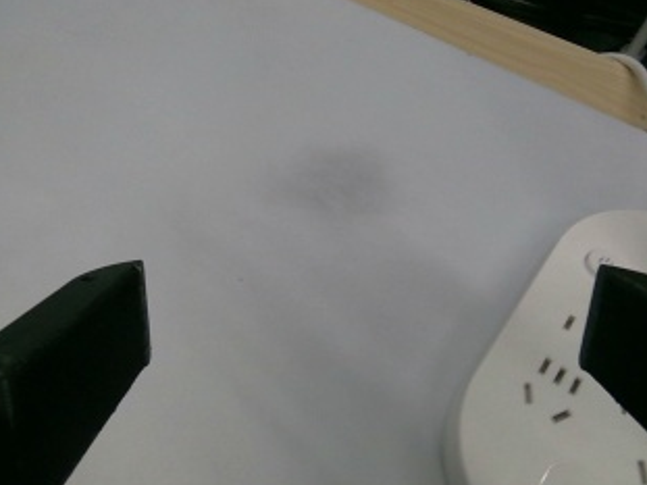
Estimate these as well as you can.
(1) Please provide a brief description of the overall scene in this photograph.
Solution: Two dark gripper fingers extend into view from the left and right edges, above a plain, pale surface. A white power strip with socket slots lies at the lower right. A light wooden strip runs across the upper right corner, with a dark area beyond it.
(2) How far apart, point to point, are pixel (67,28) and the white power strip near (544,406)?
Solution: roughly 42.2 cm
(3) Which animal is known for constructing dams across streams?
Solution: The beaver
(4) What's the additional depth of pixel (171,82) compared with the white power strip near (544,406)?
Solution: roughly 15.1 cm
(5) What's the depth to pixel (400,225)?
Solution: roughly 25.5 cm
(6) camera to pixel (256,406) distance pls
Solution: roughly 20.4 cm
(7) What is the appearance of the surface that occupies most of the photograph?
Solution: It is a plain, pale greyish-white surface with faint darker smudges or shadows.
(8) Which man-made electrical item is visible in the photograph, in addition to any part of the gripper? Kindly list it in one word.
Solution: Socket
